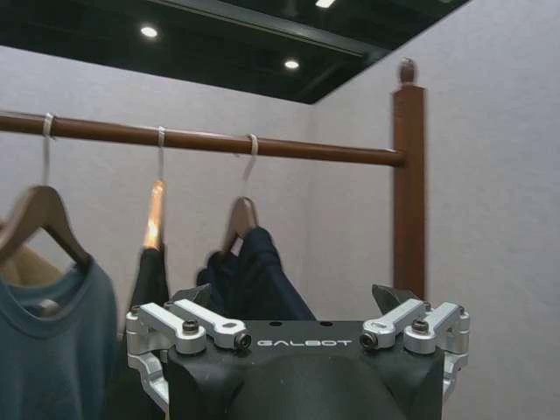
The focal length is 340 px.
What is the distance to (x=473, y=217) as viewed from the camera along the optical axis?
29.80 inches

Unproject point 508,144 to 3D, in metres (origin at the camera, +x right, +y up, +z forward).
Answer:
(0.475, 0.140, 0.698)

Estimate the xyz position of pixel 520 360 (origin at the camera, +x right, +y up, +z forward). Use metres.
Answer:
(0.469, -0.286, 0.658)

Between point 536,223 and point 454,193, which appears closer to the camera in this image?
point 536,223

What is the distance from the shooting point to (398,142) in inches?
17.12

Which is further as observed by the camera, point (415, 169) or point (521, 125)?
point (521, 125)

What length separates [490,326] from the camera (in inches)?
28.00

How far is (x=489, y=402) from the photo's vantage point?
0.70 m

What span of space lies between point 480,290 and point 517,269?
9.1 cm

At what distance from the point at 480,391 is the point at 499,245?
31.2cm

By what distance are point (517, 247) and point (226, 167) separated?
92.9 cm

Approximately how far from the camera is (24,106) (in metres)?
0.99

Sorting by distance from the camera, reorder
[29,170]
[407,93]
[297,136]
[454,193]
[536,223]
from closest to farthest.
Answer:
[407,93] < [536,223] < [454,193] < [29,170] < [297,136]

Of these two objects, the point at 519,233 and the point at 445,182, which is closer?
the point at 519,233

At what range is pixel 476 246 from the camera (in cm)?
74.6

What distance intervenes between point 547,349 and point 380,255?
48.5 centimetres

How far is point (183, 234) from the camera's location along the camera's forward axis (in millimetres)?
1171

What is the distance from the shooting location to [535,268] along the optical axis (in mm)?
642

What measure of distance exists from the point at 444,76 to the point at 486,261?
455 millimetres

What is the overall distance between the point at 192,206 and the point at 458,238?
83.3 centimetres

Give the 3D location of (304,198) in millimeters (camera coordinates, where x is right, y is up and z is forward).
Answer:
(114, 59, 1381)

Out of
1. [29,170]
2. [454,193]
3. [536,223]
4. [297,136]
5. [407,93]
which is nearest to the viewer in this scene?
[407,93]

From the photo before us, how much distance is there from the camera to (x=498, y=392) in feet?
2.27
